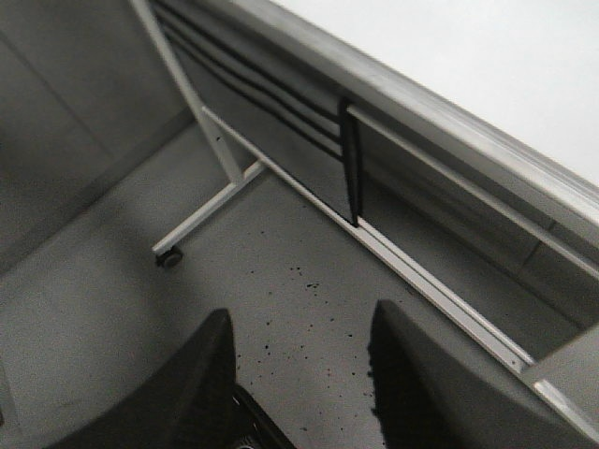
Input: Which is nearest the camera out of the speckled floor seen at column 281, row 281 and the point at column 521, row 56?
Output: the point at column 521, row 56
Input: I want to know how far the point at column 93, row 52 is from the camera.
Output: about 1043 mm
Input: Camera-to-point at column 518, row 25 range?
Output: about 271 mm
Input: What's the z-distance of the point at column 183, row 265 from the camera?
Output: about 1209 mm
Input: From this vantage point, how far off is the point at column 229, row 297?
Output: about 1147 mm
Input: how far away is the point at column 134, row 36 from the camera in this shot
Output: about 1081 mm
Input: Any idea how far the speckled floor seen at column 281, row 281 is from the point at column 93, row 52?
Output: about 685 mm
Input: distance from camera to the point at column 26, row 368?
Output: about 1146 mm
